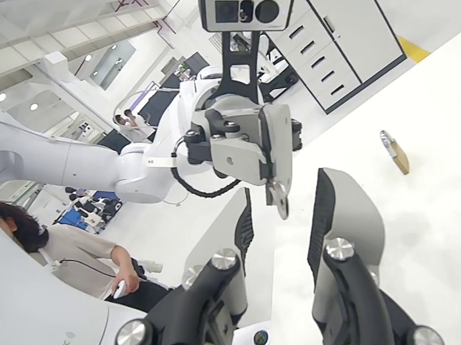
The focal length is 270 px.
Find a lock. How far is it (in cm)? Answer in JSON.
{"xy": [393, 151], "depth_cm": 35.5}
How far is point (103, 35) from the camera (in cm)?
522.6
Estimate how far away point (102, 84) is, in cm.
556.7
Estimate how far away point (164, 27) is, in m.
5.722
